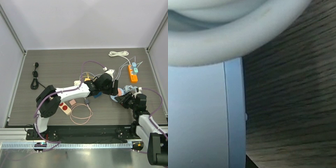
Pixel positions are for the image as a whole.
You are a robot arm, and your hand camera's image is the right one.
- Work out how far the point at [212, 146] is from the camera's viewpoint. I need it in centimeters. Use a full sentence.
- The distance from the camera to the point at [212, 146] is 9.3 cm.
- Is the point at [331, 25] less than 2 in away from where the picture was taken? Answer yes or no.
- no
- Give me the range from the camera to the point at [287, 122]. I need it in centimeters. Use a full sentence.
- The z-distance from the camera to the point at [287, 122] is 14.8 cm.
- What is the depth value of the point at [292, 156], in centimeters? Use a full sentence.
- Seen from the camera, the point at [292, 156] lies at a depth of 14.7 cm.
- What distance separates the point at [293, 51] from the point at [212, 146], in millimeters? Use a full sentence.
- The distance of the point at [293, 51] from the point at [212, 146] is about 66 mm.
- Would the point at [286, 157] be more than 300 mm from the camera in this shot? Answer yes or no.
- no
